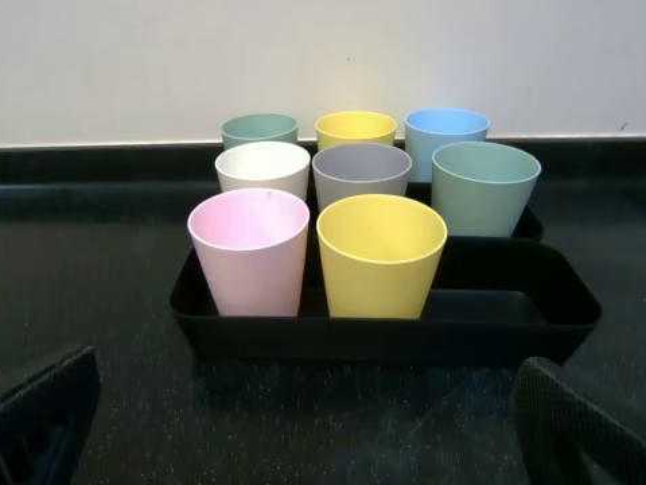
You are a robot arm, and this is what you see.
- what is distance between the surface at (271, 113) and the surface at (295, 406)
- Approx. 29.6 cm.
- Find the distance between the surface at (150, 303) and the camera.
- Approx. 33.8 cm.
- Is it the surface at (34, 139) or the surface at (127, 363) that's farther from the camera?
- The surface at (34, 139).
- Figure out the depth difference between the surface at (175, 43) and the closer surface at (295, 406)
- Approx. 18.3 cm.
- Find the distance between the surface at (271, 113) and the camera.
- Approx. 44.4 cm.
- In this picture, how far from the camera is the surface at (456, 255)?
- Approx. 33.0 cm.
